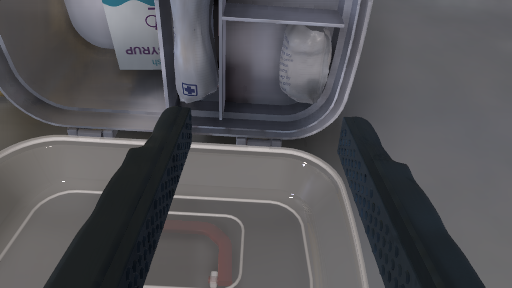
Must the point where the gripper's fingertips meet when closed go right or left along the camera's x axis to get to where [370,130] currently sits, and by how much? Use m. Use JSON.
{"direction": "right", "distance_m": 0.039}

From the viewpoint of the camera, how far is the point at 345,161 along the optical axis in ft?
0.504

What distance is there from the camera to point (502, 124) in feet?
1.213

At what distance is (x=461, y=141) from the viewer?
346 mm

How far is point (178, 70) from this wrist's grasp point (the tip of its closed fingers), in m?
0.088

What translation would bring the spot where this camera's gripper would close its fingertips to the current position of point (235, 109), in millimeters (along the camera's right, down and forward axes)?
(-18, -17, 99)

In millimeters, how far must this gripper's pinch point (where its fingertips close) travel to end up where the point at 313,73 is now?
83

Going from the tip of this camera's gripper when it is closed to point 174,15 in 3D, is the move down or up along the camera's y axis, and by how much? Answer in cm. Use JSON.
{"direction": "up", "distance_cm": 6.2}

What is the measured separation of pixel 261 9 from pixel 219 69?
0.136 ft

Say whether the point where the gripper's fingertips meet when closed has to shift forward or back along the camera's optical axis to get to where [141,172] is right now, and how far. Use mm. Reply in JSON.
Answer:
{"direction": "back", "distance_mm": 53}

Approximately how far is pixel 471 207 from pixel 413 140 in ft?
0.253

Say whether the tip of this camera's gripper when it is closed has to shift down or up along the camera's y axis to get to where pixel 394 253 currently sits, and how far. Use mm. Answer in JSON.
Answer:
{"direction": "down", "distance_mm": 33}

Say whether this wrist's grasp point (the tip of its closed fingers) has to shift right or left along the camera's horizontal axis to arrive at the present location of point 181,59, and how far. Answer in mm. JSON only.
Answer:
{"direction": "left", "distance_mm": 46}

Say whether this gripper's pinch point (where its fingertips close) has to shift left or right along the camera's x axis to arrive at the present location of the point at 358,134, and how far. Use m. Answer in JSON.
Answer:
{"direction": "right", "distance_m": 0.034}

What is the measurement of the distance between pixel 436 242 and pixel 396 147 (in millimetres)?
251

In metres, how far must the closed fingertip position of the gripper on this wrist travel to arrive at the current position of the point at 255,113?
0.098

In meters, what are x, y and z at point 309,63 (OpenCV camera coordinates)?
(0.031, -0.047, 0.232)

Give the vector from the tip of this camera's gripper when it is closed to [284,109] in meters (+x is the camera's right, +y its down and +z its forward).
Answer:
(0.015, -0.017, 0.101)

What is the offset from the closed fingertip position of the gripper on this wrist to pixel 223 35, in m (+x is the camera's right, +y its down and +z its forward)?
(-0.023, -0.055, 0.057)

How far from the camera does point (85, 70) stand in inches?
11.60
